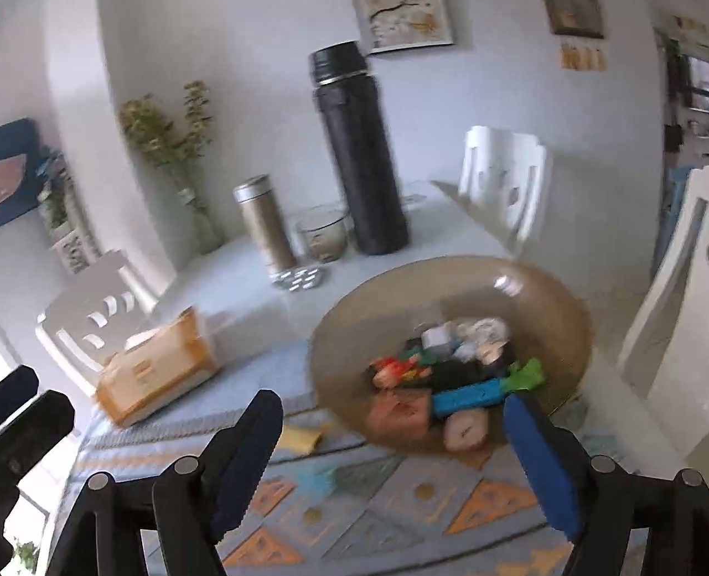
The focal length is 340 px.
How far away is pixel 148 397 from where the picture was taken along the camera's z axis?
39.4cm

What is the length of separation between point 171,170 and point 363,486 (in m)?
0.976

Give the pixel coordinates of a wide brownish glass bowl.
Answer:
(376, 310)

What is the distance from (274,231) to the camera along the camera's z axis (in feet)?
2.095

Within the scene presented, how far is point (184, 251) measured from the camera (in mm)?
953

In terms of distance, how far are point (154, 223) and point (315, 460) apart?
0.837 metres

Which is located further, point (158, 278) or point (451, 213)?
point (158, 278)

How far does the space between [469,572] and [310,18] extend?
114.9 cm

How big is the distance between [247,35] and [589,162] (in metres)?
1.228

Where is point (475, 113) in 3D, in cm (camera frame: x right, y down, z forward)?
(36.3, -55.3, 91.7)

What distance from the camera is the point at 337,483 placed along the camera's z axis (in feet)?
0.890

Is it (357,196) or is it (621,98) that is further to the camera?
(621,98)

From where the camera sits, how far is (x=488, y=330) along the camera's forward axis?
1.159 feet

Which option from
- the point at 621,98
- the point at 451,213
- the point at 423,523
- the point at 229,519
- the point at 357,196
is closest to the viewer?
the point at 229,519

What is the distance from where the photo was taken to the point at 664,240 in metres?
1.187

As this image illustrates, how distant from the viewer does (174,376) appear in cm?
41.0

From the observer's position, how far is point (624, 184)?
1.023 meters

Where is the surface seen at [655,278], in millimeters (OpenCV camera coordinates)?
(1549, -76, 1263)
